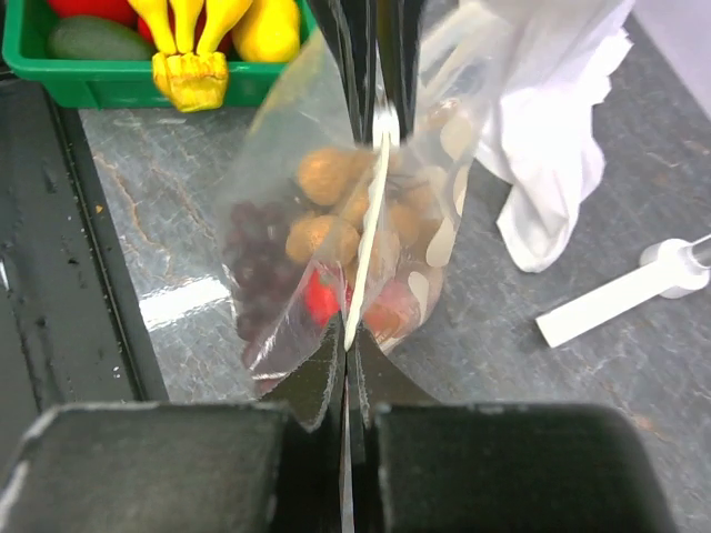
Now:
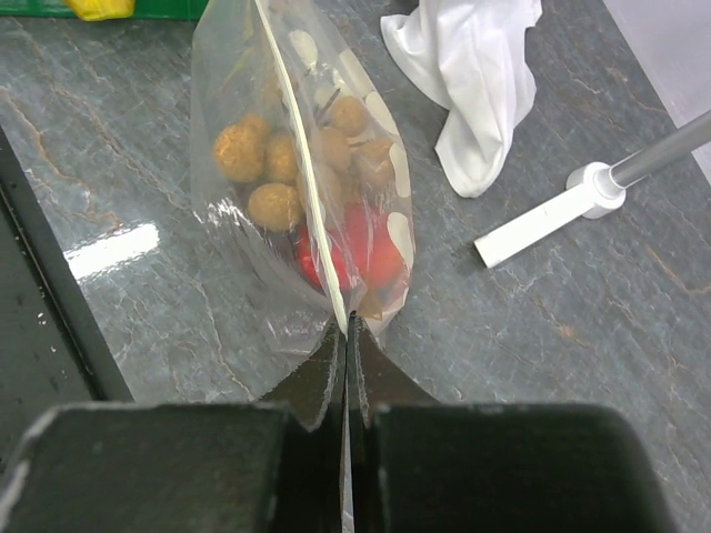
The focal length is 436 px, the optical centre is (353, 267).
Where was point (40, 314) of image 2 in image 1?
[116, 368]
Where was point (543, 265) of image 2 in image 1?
[614, 347]
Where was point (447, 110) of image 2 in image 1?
[509, 185]
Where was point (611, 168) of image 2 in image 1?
[691, 245]
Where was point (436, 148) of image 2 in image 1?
[497, 222]
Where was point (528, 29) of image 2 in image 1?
[595, 105]
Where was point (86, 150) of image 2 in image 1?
[170, 220]
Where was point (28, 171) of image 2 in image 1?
[122, 237]
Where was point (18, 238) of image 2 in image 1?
[106, 296]
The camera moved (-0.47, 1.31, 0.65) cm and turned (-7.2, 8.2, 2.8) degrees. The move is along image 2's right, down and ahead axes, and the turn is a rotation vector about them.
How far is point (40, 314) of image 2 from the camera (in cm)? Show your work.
Same point in image 1: (116, 368)
Lens distortion: small
Corrected for the turn = (116, 368) rotated by (7.2, -8.2, -2.8) degrees = (39, 332)
Shift in y = 332 − 314 = 18 px
Pixels from centre = 332 − 267 = 65 px
Depth = (focal length × move down − pixels from centre × move ahead) / shift = (436 × 1.31 − 65 × 0.65) / 18 = (571.16 − 42.25) / 18 = 528.91 / 18 = 29.4 cm
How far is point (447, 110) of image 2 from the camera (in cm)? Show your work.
Same point in image 1: (509, 185)
Lens distortion: small
Corrected for the turn = (509, 185) rotated by (7.2, -8.2, -2.8) degrees = (440, 125)
Shift in y = 125 − 110 = 15 px
Pixels from centre = 125 − 267 = -142 px
Depth = (focal length × move down − pixels from centre × move ahead) / shift = (436 × 1.31 − (-142) × 0.65) / 15 = (571.16 − (-92.3)) / 15 = 663.46 / 15 = 44.2 cm
